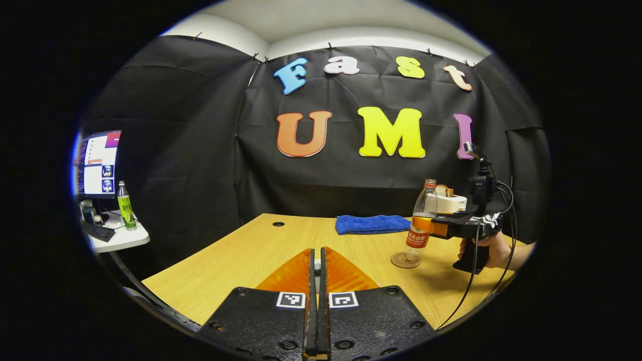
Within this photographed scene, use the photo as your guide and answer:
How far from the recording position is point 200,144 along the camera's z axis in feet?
2.099

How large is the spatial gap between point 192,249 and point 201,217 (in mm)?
212

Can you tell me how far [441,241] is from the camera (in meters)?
0.404

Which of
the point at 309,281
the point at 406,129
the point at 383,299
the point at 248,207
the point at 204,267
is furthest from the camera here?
the point at 248,207

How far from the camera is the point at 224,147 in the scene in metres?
0.783

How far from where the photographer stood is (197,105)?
1.889 ft

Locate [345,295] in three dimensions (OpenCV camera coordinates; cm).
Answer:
(1.4, 6.7, 6.4)

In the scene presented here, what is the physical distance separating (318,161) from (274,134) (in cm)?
32.3

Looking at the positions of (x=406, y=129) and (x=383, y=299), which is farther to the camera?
(x=406, y=129)

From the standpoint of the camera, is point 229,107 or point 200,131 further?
point 229,107

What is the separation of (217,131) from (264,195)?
508 millimetres

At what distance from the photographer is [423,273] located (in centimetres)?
26.3

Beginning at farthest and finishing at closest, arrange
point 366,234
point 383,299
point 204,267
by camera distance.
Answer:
point 366,234, point 204,267, point 383,299

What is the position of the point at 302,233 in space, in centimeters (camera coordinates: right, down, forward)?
(-6.1, 20.6, 55.4)

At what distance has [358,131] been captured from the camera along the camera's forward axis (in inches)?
29.50

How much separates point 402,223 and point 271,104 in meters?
1.034

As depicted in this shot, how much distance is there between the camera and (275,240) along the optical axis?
47.5 centimetres

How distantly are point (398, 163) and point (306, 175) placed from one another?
461mm

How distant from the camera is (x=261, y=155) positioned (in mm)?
844

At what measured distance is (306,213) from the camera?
2.661 feet

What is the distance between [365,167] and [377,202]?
0.647ft

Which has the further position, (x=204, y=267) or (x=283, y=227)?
(x=283, y=227)

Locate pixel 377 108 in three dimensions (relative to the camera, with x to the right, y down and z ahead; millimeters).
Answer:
(306, -448, 716)
